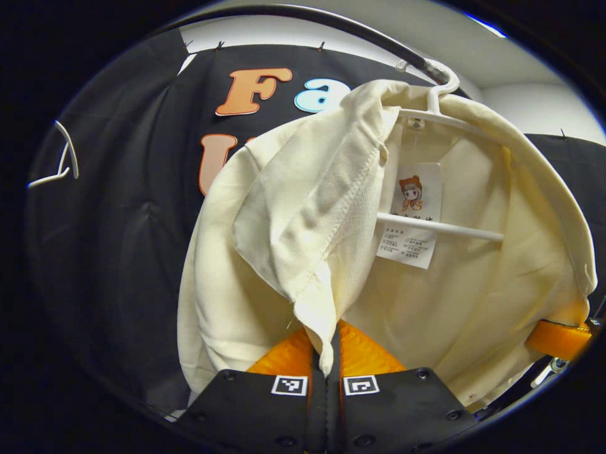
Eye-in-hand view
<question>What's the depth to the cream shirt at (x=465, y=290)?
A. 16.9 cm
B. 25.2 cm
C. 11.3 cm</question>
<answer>C</answer>
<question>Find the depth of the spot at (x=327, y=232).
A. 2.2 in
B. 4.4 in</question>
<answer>B</answer>
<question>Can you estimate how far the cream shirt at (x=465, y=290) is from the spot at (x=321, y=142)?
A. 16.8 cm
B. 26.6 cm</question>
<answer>A</answer>
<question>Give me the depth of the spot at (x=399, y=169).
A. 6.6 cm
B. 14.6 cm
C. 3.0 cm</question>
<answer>B</answer>
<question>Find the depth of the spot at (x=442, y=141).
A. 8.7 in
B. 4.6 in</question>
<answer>B</answer>
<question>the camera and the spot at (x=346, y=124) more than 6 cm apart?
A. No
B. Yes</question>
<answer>B</answer>
